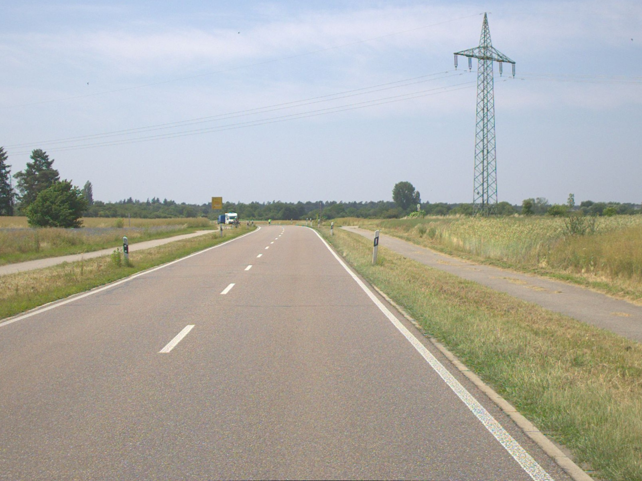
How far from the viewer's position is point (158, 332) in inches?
691

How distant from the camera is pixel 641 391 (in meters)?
12.3

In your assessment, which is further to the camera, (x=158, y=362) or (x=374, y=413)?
(x=158, y=362)

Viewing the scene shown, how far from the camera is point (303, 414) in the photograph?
413 inches

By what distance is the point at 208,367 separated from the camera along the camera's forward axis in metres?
13.6

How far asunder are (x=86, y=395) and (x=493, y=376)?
13.3 feet

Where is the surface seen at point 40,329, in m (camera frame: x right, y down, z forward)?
(-3.78, 1.19, 18.53)

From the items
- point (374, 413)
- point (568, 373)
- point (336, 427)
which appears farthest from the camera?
point (568, 373)

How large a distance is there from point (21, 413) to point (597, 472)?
4.48 metres

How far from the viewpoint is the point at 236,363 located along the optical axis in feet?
46.1

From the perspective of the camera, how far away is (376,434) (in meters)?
9.61

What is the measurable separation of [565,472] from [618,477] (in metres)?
0.34

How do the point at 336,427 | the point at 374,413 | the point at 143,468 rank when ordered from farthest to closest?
the point at 374,413
the point at 336,427
the point at 143,468

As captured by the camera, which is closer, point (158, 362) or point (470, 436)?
point (470, 436)

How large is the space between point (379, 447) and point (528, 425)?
5.44ft

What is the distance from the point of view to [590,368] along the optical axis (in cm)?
1413

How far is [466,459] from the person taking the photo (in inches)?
341

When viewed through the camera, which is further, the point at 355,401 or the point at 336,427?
the point at 355,401

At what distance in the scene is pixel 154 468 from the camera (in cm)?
823

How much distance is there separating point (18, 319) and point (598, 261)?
2497 cm

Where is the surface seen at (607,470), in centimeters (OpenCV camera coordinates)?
(172, 137, 826)

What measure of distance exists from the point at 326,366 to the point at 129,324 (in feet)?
20.0

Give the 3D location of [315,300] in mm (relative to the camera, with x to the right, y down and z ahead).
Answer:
(-105, 1064, 24757)
